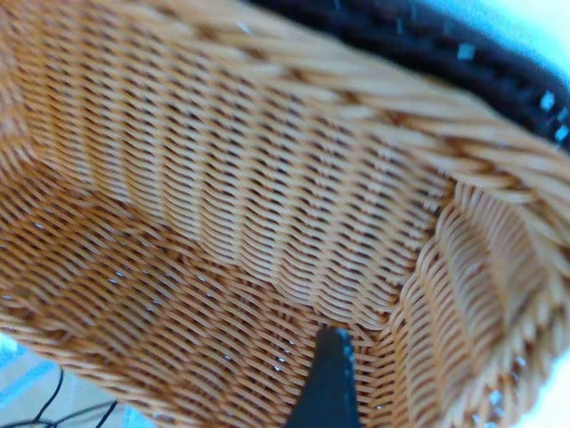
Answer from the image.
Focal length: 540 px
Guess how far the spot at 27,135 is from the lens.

Estimated at 32.3 cm.

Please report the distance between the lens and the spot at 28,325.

Approximately 27.0 cm.

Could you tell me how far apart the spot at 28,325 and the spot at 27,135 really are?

Roughly 11.7 cm in a straight line.

